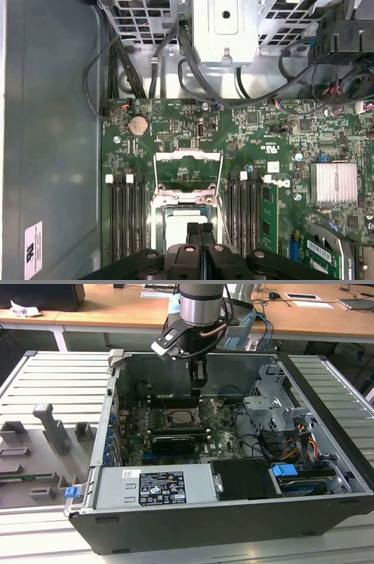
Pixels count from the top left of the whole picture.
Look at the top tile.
- what depth is the cpu cover seen at (172, 156) at
- 24.6 centimetres
- distance camera the lever rod seen at (219, 202)
- 24.0 centimetres
- I'd like to know the width of the finned heatsink seen at (333, 182).
- 4.8 centimetres
